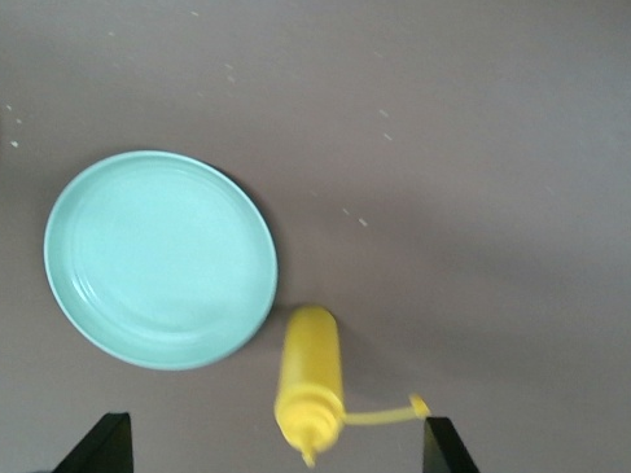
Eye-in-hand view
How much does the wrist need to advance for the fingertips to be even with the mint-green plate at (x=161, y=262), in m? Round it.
0.29 metres or so.
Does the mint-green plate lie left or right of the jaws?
Looks like left.
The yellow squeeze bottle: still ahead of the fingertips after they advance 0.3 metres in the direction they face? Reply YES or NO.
NO
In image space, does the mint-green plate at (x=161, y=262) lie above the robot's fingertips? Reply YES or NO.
YES.
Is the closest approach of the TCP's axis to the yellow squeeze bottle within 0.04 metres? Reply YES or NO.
NO
